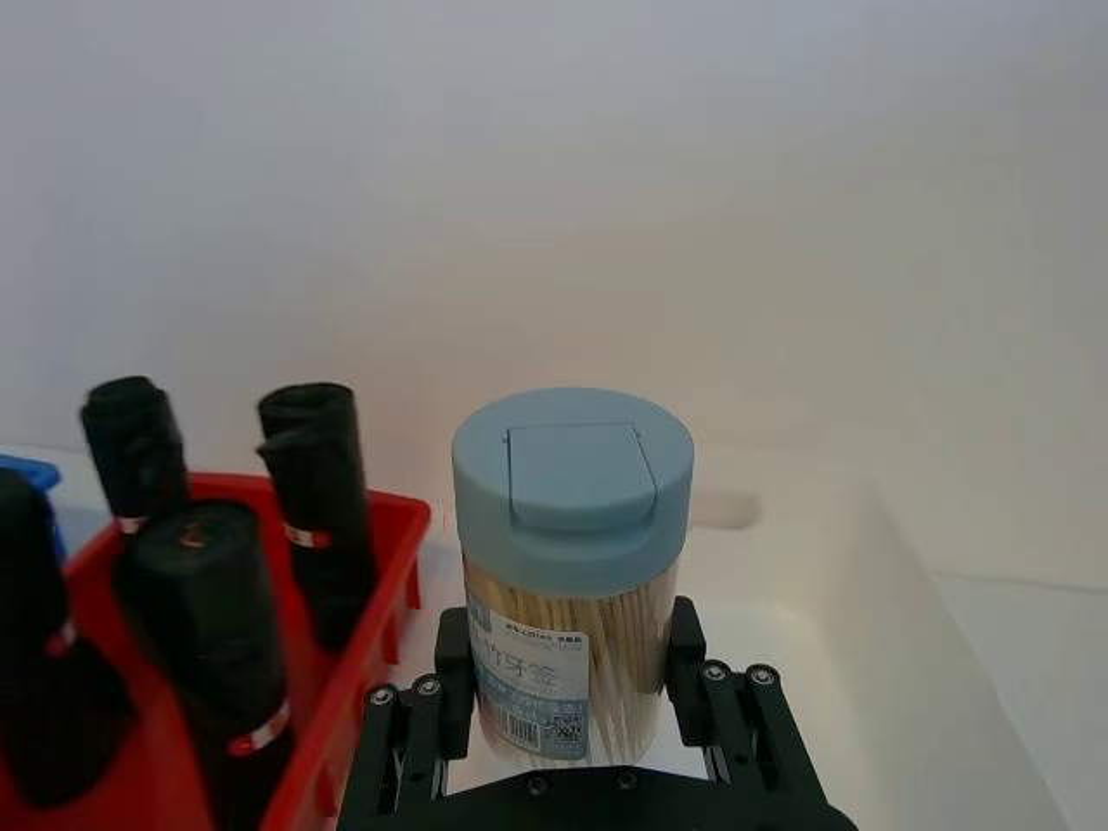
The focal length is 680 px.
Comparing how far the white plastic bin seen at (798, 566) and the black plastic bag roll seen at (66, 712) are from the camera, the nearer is the black plastic bag roll.
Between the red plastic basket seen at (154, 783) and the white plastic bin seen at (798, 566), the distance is 0.37 metres.
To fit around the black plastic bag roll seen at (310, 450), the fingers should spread 0.04 metres.
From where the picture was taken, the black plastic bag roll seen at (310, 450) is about 0.33 metres away.
